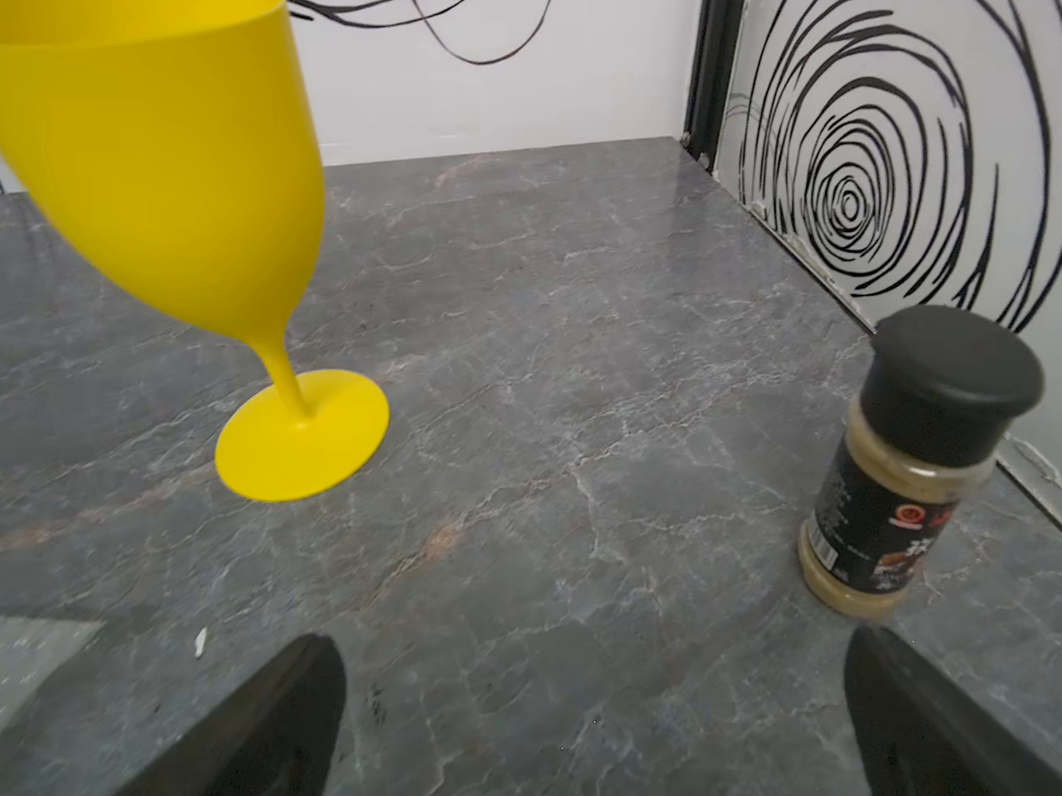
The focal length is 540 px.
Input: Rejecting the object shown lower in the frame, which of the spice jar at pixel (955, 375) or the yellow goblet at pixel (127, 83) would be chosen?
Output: The yellow goblet
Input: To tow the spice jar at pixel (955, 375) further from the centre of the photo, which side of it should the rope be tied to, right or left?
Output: Right
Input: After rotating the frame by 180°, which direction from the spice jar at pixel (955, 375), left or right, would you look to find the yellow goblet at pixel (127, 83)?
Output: Right
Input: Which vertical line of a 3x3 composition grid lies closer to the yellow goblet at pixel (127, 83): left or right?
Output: Left
